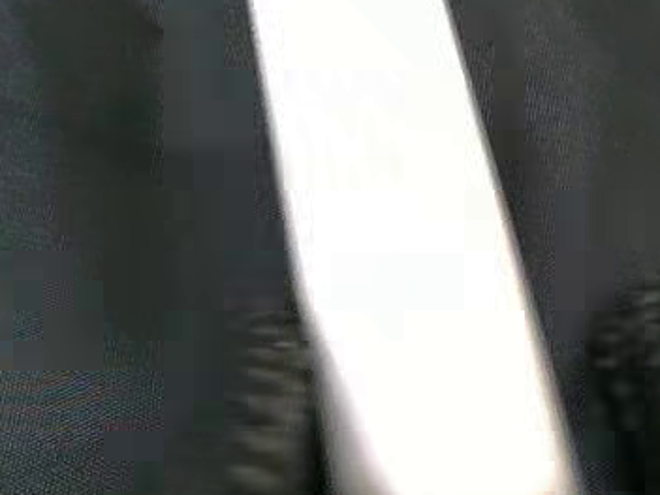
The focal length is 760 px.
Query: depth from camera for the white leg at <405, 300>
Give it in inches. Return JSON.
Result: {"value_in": 3.5}
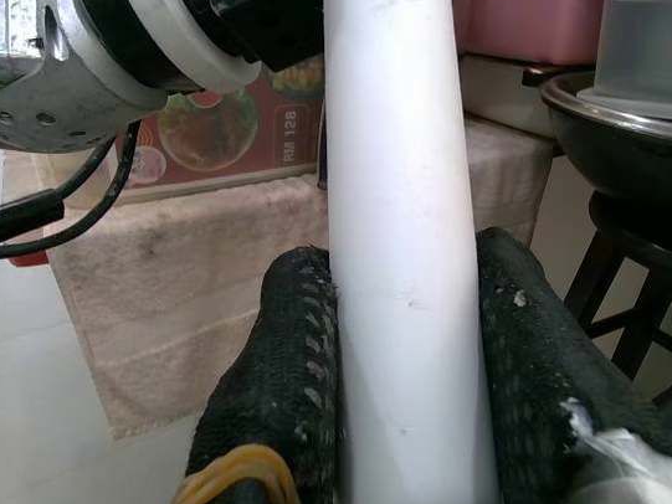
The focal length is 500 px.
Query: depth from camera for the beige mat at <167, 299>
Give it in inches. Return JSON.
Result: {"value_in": 18.3}
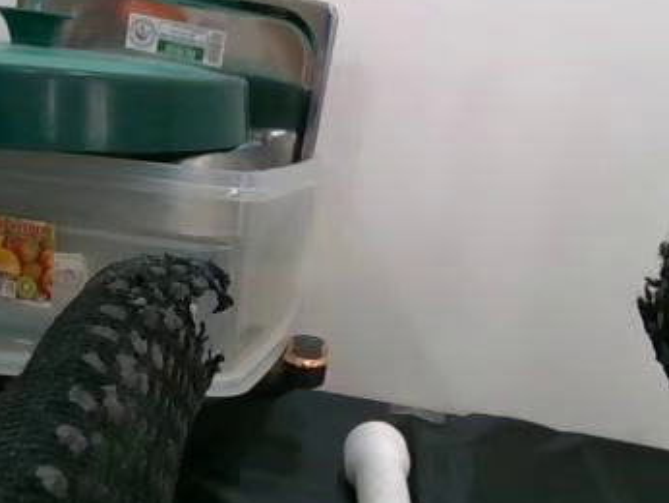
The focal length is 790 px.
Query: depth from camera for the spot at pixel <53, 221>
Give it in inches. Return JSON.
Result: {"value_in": 19.7}
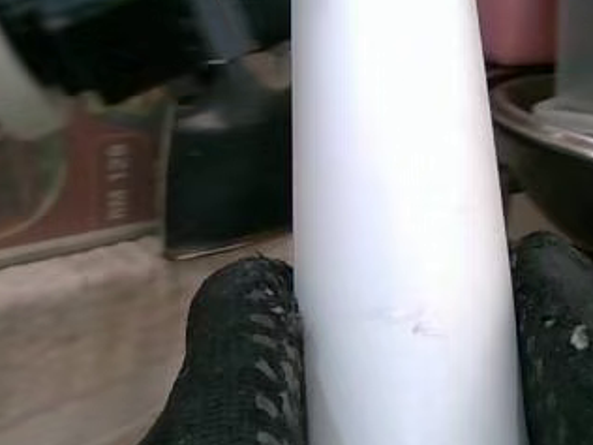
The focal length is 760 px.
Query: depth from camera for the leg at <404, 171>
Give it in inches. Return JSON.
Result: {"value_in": 3.4}
